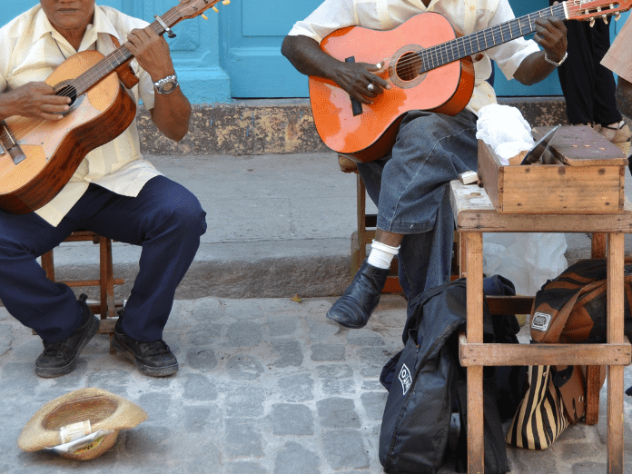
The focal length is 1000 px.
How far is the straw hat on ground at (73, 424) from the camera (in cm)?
283.8
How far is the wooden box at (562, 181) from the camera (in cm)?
262.1
